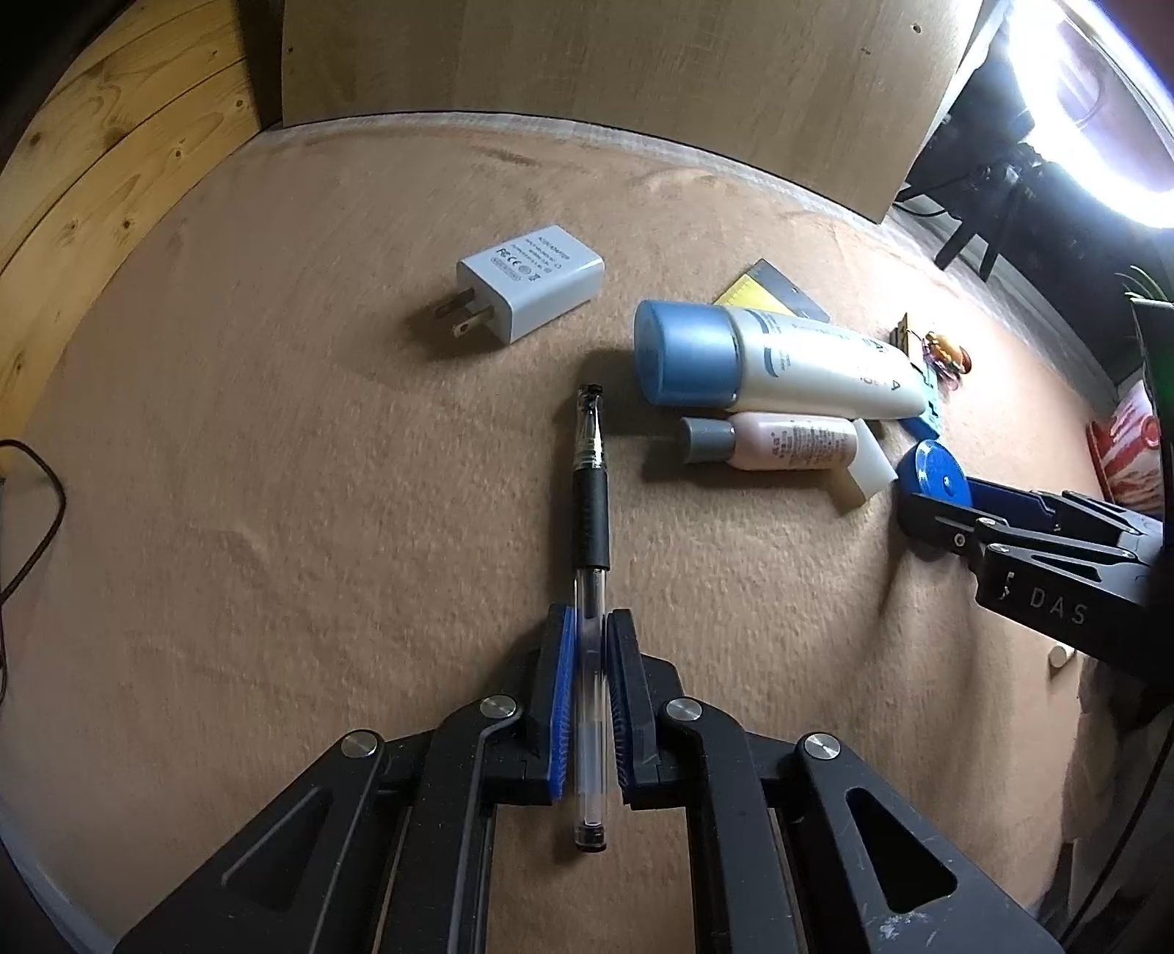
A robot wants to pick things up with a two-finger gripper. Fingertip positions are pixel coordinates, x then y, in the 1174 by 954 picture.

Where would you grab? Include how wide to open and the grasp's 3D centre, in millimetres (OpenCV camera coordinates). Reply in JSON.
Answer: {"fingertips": [[463, 253], [560, 375]], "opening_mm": 80, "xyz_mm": [-32, -75, 162]}

